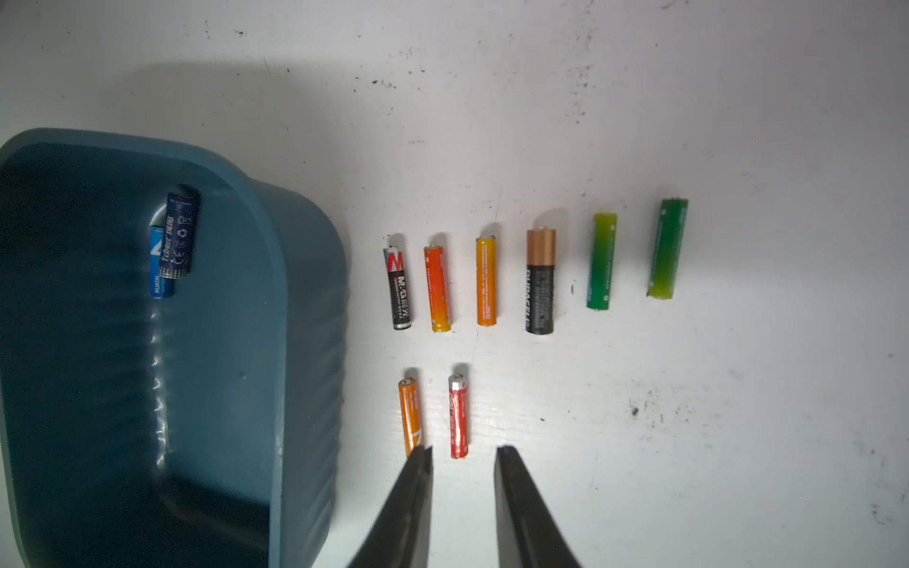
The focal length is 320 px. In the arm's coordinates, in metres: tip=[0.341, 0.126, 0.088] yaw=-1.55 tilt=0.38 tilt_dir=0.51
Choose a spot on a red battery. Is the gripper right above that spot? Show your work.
Red battery: at (456, 381)
Going straight down, the gripper lands at: (483, 362)
Error right in the image ≈ -0.013 m
Error up in the image ≈ -0.008 m
Image right, in the arm's axes = (cos(yaw), sin(yaw)) = (cos(-1.55), sin(-1.55)) = (0.021, -1.000)
Image up, in the arm's axes = (-sin(yaw), cos(yaw)) = (1.000, 0.021)
Move = error right × image right + error up × image up = -0.013 × (0.021, -1.000) + (-0.008) × (1.000, 0.021) = (-0.008, 0.013) m
Target = tip + move = (0.341, 0.126) + (-0.008, 0.013) = (0.333, 0.139) m
Distance to move = √((-0.008)² + 0.013²) = 0.015 m
Lined up (within 0.02 m)? 0.015 < 0.02, so yes
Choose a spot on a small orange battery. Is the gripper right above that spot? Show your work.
Small orange battery: at (433, 253)
Going straight down, the gripper lands at: (483, 362)
Error right in the image ≈ -0.025 m
Error up in the image ≈ 0.057 m
Image right, in the arm's axes = (cos(yaw), sin(yaw)) = (cos(-1.55), sin(-1.55)) = (0.021, -1.000)
Image up, in the arm's axes = (-sin(yaw), cos(yaw)) = (1.000, 0.021)
Move = error right × image right + error up × image up = -0.025 × (0.021, -1.000) + 0.057 × (1.000, 0.021) = (0.056, 0.026) m
Target = tip + move = (0.341, 0.126) + (0.056, 0.026) = (0.397, 0.152) m
Distance to move = √(0.056² + 0.026²) = 0.062 m
Lined up (within 0.02 m)? 0.062 ≥ 0.02, so no
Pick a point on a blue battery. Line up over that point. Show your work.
Blue battery: at (181, 204)
Going straight down, the gripper lands at: (483, 362)
Error right in the image ≈ -0.175 m
Error up in the image ≈ 0.082 m
Image right, in the arm's axes = (cos(yaw), sin(yaw)) = (cos(-1.55), sin(-1.55)) = (0.021, -1.000)
Image up, in the arm's axes = (-sin(yaw), cos(yaw)) = (1.000, 0.021)
Move = error right × image right + error up × image up = -0.175 × (0.021, -1.000) + 0.082 × (1.000, 0.021) = (0.078, 0.177) m
Target = tip + move = (0.341, 0.126) + (0.078, 0.177) = (0.419, 0.303) m
Distance to move = √(0.078² + 0.177²) = 0.193 m
Lined up before the move (within 0.02 m)? 0.193 ≥ 0.02, so no
